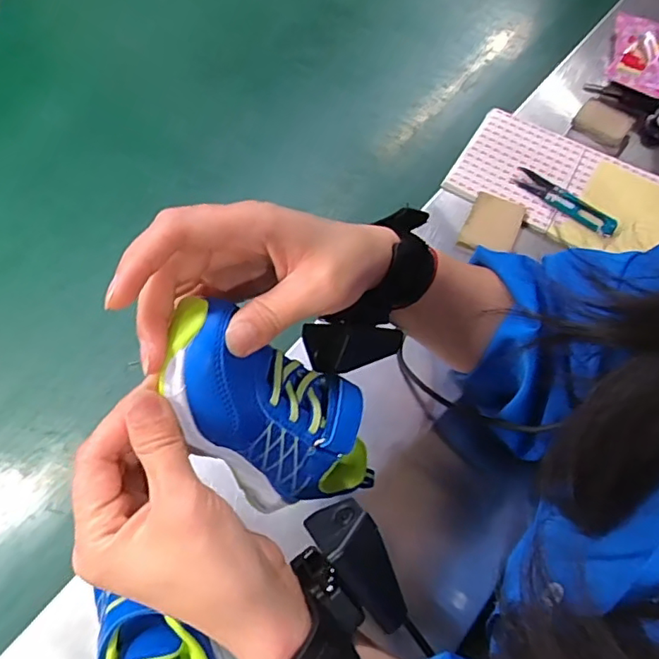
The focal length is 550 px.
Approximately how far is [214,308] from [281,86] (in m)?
0.470

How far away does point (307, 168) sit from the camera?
0.595 metres

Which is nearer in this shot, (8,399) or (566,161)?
(8,399)

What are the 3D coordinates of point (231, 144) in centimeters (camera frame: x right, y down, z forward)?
(-10.9, -20.3, 60.7)

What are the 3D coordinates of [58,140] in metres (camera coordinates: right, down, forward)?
(-0.298, -0.208, 0.606)

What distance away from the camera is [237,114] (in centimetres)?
62.5

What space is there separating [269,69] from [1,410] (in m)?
0.467

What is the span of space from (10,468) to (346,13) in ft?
2.009

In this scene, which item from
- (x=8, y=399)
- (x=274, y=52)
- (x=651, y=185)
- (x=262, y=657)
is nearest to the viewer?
(x=262, y=657)

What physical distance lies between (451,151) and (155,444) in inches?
19.35

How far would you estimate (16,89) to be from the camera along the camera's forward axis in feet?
2.074

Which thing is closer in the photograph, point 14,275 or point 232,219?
point 232,219

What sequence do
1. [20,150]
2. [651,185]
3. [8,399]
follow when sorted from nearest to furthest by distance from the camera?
[8,399] → [651,185] → [20,150]

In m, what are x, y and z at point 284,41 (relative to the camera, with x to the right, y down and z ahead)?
(-0.054, -0.349, 0.667)

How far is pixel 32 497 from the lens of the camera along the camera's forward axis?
44.8cm

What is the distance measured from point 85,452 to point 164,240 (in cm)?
9.6

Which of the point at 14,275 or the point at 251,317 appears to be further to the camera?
the point at 14,275

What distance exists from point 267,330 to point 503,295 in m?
0.179

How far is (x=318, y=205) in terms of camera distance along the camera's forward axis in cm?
57.8

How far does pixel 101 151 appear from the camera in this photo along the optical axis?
1.972 feet

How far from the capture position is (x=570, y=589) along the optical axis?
0.879ft

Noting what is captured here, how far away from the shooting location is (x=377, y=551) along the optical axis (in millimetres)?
275

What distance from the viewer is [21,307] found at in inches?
20.99
